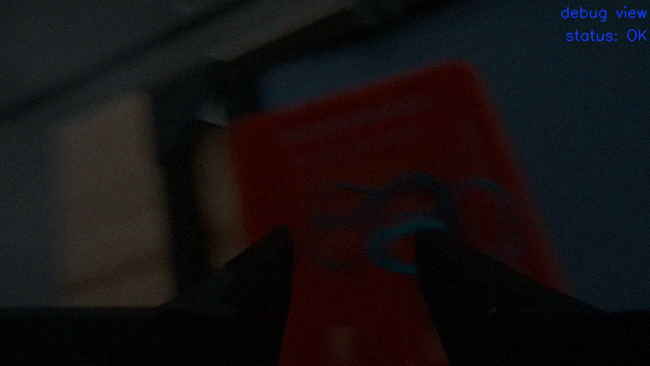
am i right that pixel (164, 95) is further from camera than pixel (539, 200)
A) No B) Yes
B) Yes
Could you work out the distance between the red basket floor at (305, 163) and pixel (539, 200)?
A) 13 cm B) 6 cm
A) 13 cm
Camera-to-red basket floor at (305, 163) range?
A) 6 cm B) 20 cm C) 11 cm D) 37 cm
B) 20 cm
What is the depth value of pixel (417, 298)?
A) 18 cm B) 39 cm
A) 18 cm
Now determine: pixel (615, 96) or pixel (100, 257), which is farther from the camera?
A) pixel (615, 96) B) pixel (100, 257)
B) pixel (100, 257)
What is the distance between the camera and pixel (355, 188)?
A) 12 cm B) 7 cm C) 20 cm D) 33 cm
C) 20 cm
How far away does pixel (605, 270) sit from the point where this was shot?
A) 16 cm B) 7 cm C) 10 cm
A) 16 cm
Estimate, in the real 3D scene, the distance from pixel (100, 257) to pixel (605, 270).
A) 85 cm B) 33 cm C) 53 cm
B) 33 cm
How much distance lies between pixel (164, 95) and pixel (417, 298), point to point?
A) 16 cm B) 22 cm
B) 22 cm
